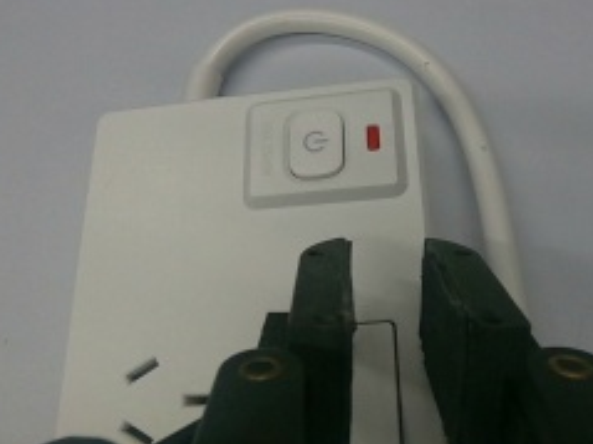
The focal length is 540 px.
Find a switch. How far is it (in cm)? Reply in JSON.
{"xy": [316, 125], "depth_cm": 13.1}
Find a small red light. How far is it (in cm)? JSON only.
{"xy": [373, 127], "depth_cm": 12.9}
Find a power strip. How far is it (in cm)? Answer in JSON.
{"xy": [236, 179], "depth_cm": 13.2}
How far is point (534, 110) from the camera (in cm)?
15.3
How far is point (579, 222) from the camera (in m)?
0.141
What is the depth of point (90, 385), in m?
0.122
